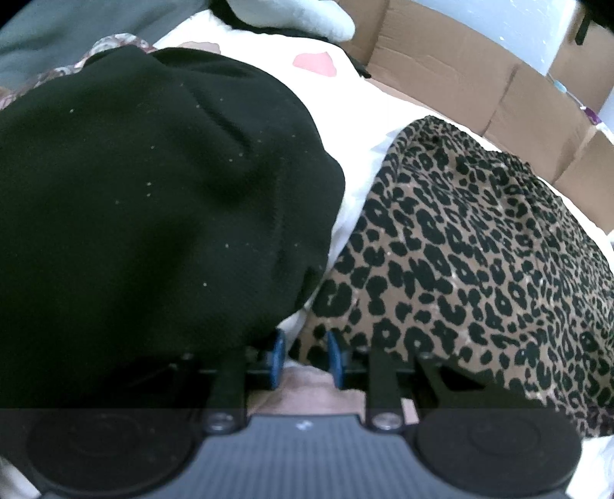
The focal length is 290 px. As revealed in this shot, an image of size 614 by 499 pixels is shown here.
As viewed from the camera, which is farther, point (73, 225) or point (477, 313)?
point (477, 313)

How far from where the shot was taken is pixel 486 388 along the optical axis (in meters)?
0.064

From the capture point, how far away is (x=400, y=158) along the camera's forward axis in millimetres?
258

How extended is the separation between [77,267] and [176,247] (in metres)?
0.048

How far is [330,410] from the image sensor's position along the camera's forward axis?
133 millimetres

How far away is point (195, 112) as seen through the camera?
0.435 feet

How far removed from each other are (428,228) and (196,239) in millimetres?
173

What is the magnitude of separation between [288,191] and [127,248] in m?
0.094

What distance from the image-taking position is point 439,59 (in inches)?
15.49

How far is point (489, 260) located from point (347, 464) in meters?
0.235

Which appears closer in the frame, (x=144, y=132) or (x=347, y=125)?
(x=144, y=132)

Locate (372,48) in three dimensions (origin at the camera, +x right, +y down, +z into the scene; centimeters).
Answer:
(14.6, -47.0, 44.8)

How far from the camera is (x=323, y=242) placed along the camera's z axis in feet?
0.542

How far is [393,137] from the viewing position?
0.952 ft

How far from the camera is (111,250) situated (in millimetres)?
98

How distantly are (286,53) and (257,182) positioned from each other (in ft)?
0.889

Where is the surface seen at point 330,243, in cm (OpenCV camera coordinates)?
(1.8, -1.8, 18.3)

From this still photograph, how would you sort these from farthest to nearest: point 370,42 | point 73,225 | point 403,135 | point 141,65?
point 370,42, point 403,135, point 141,65, point 73,225

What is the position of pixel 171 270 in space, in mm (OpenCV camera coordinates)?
(-60, 0, 119)

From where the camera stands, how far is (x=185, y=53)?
0.182 m

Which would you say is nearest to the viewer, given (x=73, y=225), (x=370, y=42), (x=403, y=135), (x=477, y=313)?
(x=73, y=225)

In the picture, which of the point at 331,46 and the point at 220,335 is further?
the point at 331,46

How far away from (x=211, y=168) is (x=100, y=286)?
3.17 inches
